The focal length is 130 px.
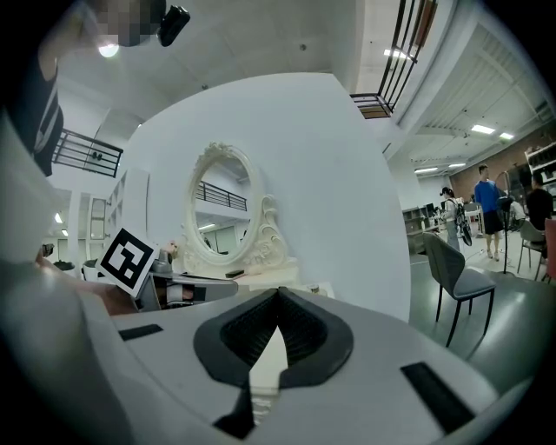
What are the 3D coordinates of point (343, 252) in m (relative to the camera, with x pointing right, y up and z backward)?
(0.279, -0.130, -0.524)

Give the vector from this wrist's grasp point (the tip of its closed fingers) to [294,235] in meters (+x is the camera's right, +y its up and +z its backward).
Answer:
(0.077, -0.005, -0.481)

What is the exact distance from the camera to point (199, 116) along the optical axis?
0.88m

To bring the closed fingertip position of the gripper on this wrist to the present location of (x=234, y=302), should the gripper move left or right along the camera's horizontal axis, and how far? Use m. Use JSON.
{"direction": "left", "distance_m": 0.022}

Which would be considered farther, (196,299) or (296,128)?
(296,128)

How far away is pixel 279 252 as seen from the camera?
0.54 metres

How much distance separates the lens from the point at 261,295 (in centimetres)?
9.0

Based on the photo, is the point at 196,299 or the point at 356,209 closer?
the point at 196,299

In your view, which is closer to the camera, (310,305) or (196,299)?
(310,305)

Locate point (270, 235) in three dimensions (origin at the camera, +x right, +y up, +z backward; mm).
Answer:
(-34, -55, -560)

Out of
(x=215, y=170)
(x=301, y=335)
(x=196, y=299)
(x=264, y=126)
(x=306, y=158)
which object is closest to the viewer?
(x=301, y=335)

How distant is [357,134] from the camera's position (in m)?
0.54

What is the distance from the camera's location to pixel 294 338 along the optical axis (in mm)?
76

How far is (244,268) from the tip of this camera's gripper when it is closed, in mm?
526

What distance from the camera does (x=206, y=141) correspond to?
79.8cm

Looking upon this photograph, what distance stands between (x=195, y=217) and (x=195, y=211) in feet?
0.14

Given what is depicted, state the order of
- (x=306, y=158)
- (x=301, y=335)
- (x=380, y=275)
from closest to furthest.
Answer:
(x=301, y=335), (x=380, y=275), (x=306, y=158)

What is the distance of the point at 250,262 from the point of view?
1.901 feet

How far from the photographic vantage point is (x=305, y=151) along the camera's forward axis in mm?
601

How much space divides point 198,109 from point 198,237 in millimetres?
1206

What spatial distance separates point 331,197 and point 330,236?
173 millimetres

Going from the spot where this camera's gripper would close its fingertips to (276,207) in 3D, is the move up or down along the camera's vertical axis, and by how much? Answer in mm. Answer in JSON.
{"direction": "up", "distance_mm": 124}

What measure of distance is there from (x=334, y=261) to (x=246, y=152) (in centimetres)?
68.7

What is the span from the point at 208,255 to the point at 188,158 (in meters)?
0.76

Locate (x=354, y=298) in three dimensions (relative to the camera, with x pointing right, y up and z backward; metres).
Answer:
(0.335, -0.339, -0.489)

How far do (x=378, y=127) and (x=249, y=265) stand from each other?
133.75 inches

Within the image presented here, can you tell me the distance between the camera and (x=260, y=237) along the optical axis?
57.0 cm
